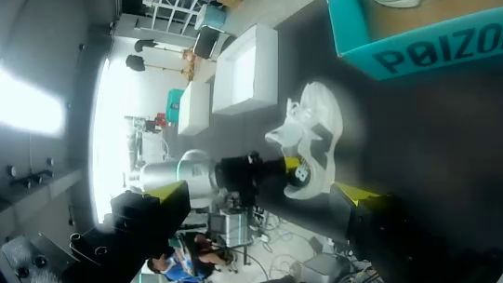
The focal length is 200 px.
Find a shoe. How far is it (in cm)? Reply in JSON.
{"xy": [310, 132], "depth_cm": 43.1}
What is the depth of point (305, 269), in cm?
92.5
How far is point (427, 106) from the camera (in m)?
0.28
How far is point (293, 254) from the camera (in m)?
1.44
